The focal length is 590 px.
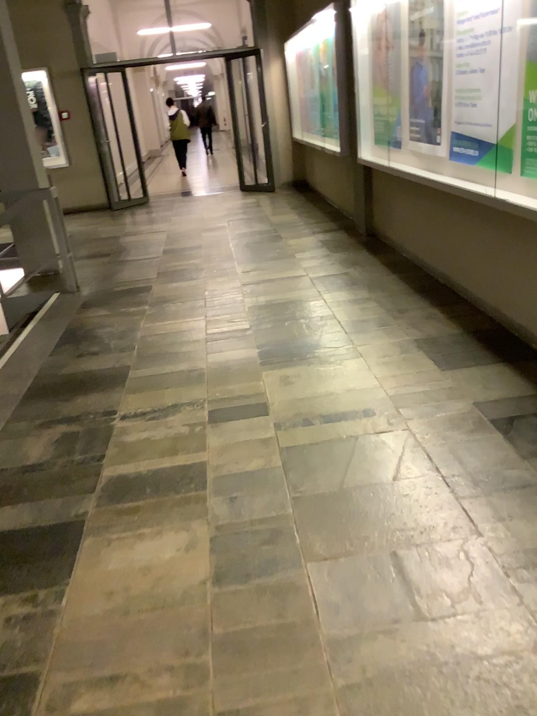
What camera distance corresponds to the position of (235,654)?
63.0 inches

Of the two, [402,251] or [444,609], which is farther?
[402,251]

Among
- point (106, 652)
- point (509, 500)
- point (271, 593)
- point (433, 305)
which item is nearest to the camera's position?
point (106, 652)

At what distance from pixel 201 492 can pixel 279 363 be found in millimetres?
1195

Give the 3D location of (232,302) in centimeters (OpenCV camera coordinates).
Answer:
(-27, -36, 447)

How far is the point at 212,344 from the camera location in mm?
3732

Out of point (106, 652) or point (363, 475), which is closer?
point (106, 652)

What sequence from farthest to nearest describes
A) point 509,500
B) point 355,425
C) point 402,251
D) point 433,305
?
point 402,251 → point 433,305 → point 355,425 → point 509,500

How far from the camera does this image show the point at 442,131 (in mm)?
3896

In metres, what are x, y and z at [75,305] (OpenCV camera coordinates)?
(-1.57, -0.37, 4.85)

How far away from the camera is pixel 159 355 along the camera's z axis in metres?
3.65

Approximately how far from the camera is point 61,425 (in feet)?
9.66

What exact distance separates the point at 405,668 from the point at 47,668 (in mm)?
965

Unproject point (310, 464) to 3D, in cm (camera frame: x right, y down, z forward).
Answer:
(18, 47, 241)

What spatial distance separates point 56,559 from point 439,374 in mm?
1973

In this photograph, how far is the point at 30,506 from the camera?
92.3 inches

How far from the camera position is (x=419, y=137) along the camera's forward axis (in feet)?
14.3

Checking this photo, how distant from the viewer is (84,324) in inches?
172

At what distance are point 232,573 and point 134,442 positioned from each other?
40.1 inches

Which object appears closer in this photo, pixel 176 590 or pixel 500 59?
pixel 176 590

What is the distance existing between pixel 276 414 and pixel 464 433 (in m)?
0.85

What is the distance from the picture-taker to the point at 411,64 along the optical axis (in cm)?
432

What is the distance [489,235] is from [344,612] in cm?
257
